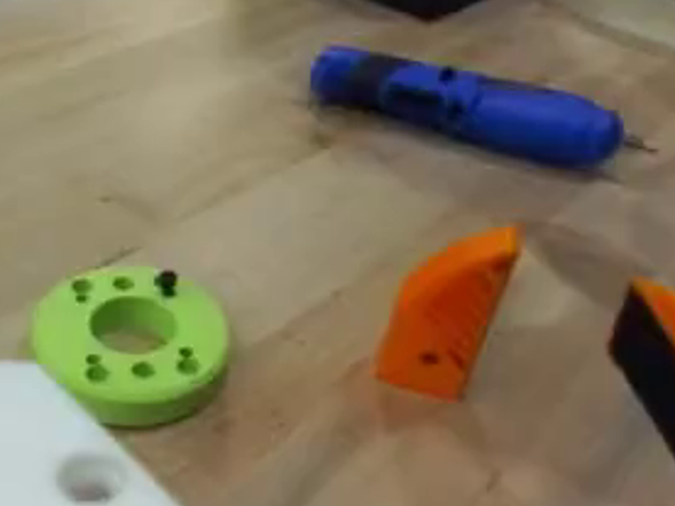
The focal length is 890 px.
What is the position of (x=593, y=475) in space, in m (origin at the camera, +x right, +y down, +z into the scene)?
(0.108, 0.096, 0.403)

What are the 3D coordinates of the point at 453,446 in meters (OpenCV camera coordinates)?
(0.049, 0.084, 0.398)

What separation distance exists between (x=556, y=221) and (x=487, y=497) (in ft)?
0.770

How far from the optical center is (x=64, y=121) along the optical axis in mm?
554

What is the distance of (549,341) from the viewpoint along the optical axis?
0.473 metres

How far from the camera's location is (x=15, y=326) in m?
0.399

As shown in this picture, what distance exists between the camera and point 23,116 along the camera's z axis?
0.548 meters

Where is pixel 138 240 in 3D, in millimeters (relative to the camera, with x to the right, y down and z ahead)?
(-107, -7, 469)

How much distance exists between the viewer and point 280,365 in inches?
16.35

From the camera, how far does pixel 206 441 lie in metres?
0.369

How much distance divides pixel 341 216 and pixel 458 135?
0.442ft

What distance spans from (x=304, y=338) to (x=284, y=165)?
161 millimetres

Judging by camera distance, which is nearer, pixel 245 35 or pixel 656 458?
pixel 656 458

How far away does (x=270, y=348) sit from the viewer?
0.423 metres

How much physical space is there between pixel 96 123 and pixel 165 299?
20.2cm

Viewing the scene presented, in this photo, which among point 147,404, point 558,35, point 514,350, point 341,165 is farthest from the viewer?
point 558,35

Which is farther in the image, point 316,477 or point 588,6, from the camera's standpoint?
point 588,6

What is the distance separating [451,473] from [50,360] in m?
0.176

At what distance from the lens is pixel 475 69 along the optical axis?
734 mm

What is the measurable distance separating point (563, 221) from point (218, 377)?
27.4 centimetres

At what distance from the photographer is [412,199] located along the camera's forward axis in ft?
1.829

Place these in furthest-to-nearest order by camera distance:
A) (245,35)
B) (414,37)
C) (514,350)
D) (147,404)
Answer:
(414,37) > (245,35) > (514,350) > (147,404)

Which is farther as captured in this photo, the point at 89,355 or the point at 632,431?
the point at 632,431
